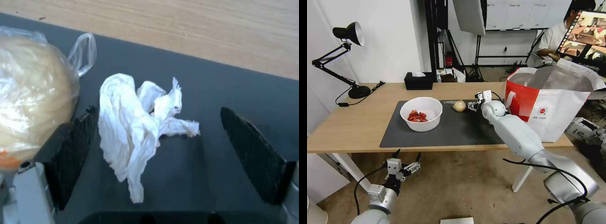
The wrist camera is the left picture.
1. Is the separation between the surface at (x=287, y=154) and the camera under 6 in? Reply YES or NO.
YES
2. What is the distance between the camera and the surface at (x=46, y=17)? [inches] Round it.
8 in
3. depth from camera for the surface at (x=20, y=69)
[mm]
97 mm
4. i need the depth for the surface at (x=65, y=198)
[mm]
79 mm
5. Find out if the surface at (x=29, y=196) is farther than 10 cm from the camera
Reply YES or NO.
NO
